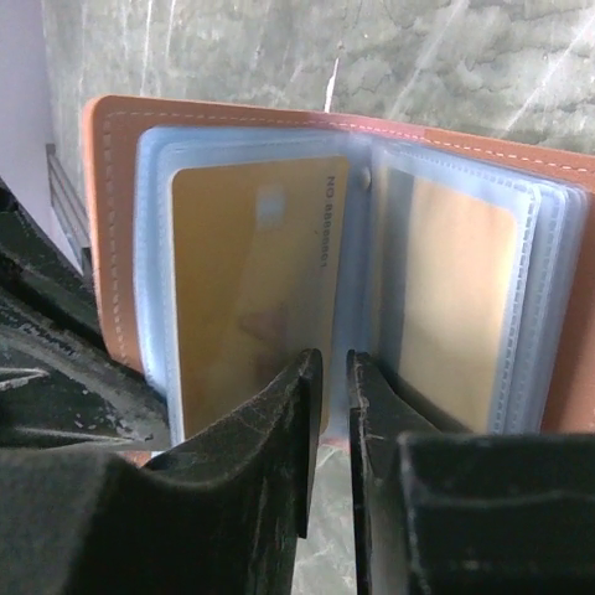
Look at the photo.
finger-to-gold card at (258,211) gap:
5.3 cm
